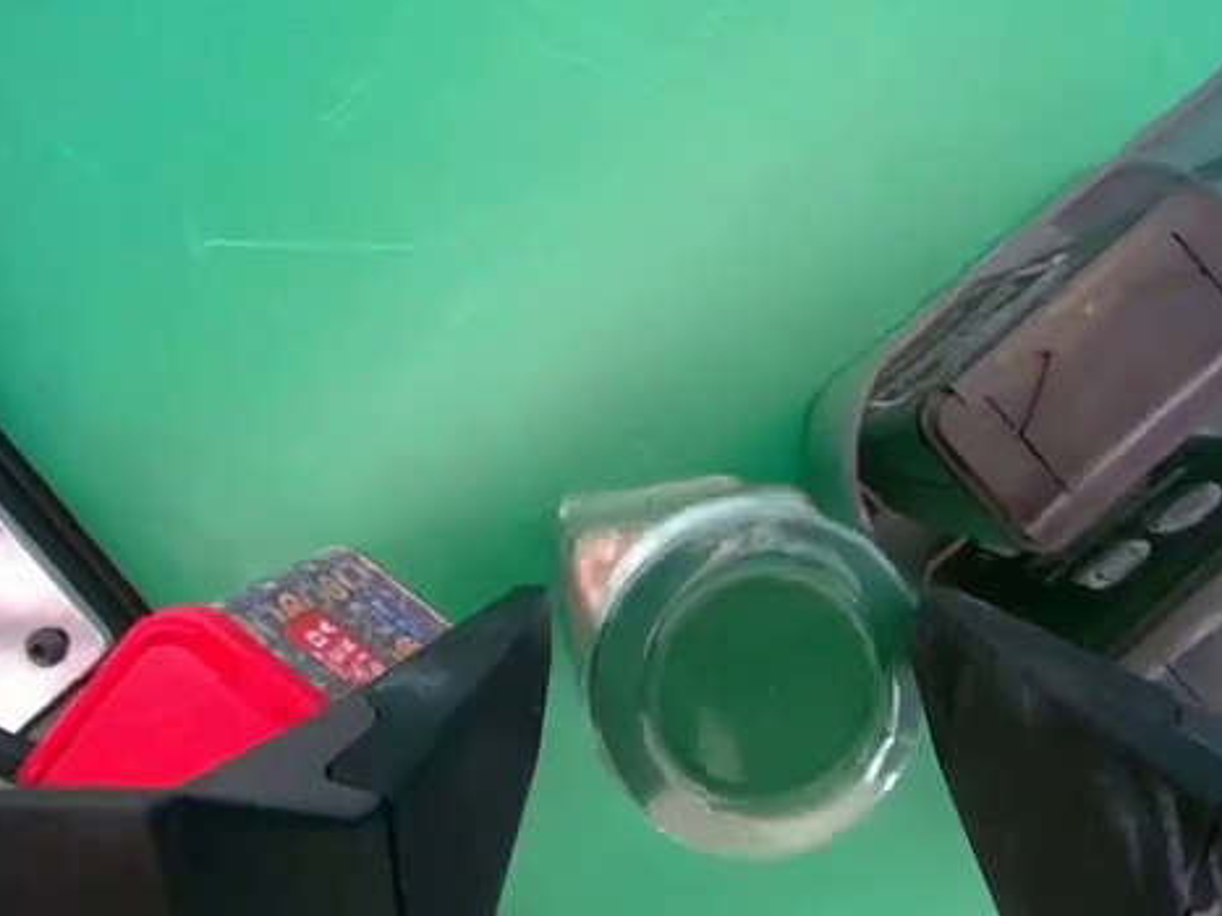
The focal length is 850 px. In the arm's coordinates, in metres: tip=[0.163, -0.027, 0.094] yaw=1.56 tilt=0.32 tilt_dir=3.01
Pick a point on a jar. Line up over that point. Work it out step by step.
Jar: at (752, 681)
Going straight down, the gripper lands at: (708, 621)
Gap right in the picture ≈ 0.005 m
Gap up in the picture ≈ -0.006 m
Picture right, in the arm's axes = (cos(yaw), sin(yaw)) = (cos(1.56), sin(1.56)) = (0.011, 1.000)
Picture up, in the arm's axes = (-sin(yaw), cos(yaw)) = (-1.000, 0.011)
Move = gap right × picture right + gap up × picture up = 0.005 × (0.011, 1.000) + (-0.006) × (-1.000, 0.011) = (0.006, 0.005) m
Goal = tip + move = (0.163, -0.027) + (0.006, 0.005) = (0.169, -0.022) m
Length of the move = √(0.006² + 0.005²) = 0.008 m
Lined up to begin with (within 0.02 m)? 0.008 < 0.02, so yes
